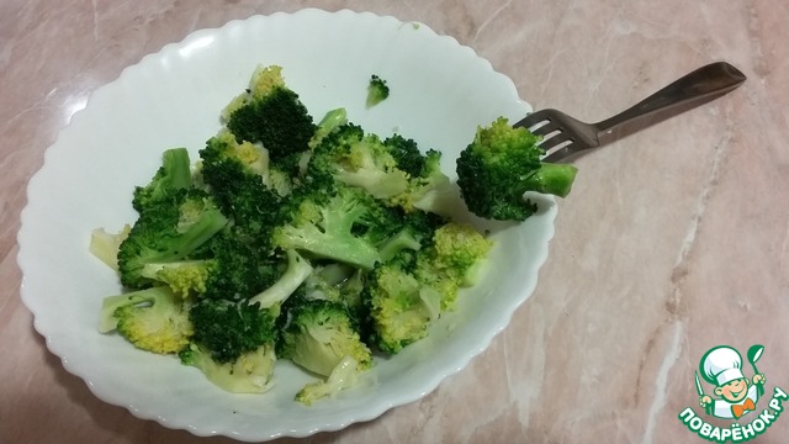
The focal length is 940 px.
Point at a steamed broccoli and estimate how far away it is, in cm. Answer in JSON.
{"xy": [287, 248], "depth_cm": 41.0}
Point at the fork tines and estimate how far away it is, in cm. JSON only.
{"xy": [546, 130], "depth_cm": 45.2}
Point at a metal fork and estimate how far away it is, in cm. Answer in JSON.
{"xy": [631, 119], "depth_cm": 48.9}
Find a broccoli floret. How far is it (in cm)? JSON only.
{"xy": [245, 316], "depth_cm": 38.9}
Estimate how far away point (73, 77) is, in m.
0.54
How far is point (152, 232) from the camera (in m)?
0.41
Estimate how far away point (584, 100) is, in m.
0.52
